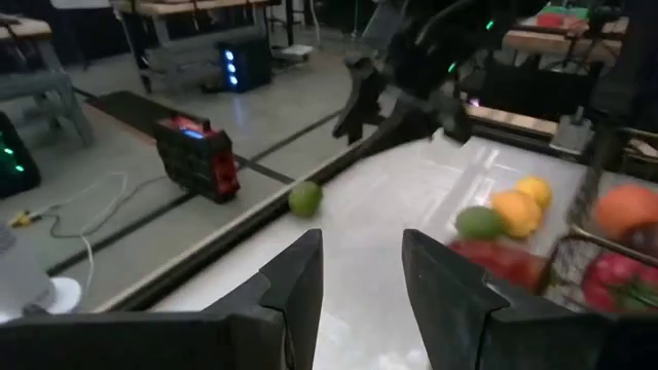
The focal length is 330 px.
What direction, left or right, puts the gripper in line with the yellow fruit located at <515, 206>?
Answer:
For the yellow fruit located at <515, 206>, it's right.
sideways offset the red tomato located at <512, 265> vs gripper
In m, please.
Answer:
Roughly 0.189 meters right for the red tomato located at <512, 265>.
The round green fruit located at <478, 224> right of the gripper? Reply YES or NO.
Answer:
YES
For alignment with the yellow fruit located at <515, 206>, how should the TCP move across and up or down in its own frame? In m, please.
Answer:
To line the gripper up with the yellow fruit located at <515, 206> in its own frame, it should move 0.227 meters right and 0.114 meters down.
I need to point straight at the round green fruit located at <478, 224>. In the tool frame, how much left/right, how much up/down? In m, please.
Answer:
The alignment correction needed for the round green fruit located at <478, 224> in the gripper frame is 0.175 meters right and 0.132 meters down.
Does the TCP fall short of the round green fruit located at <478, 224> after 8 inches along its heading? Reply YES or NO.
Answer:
YES
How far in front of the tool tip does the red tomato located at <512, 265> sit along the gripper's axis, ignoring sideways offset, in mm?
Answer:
About 220 millimeters along the axis.
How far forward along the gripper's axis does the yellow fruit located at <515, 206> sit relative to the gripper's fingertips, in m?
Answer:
Close to 0.302 meters.
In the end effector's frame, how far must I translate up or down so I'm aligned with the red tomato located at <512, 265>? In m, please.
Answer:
The TCP, moving up or down in the end effector's frame to center on the red tomato located at <512, 265>, needs to go 0.151 meters down.
